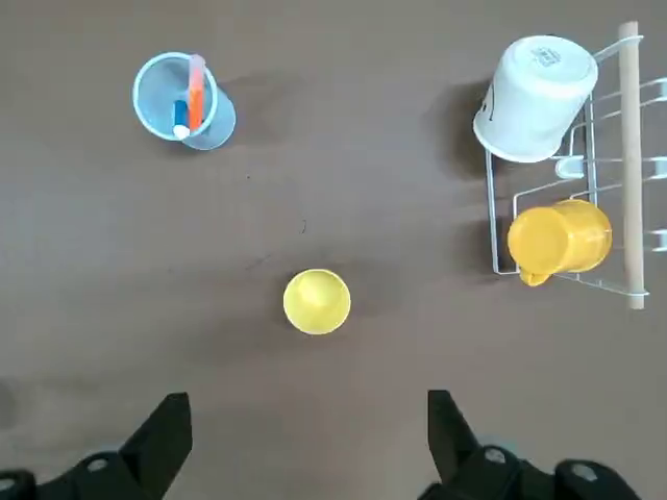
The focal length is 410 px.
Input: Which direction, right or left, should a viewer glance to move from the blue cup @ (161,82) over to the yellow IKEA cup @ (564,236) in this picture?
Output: right
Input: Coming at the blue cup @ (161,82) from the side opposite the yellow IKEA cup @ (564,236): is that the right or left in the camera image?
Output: left
